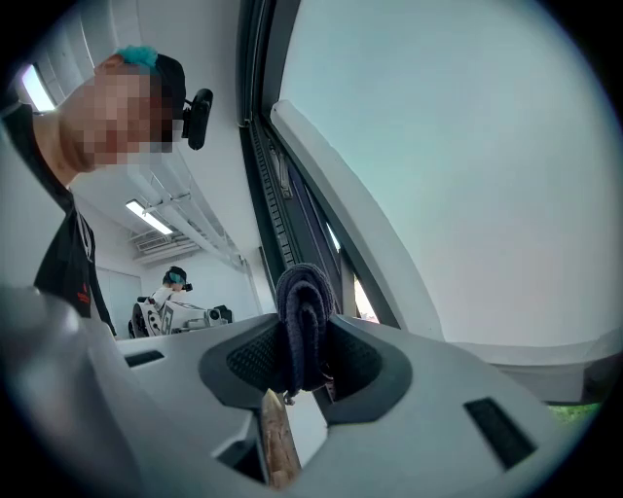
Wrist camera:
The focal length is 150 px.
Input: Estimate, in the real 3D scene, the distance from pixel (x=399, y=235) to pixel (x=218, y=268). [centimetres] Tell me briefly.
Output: Straight line: 423.5 cm.
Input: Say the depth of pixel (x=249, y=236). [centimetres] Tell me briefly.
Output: Depth: 152.9 cm.
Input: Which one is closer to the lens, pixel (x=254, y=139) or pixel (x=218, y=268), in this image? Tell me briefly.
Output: It's pixel (x=254, y=139).
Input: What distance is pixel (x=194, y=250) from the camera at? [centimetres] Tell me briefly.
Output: Approximately 347.1 cm.
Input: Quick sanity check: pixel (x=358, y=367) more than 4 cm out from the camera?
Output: yes
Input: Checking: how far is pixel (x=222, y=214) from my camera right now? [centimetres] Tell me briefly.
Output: Roughly 96.4 cm.
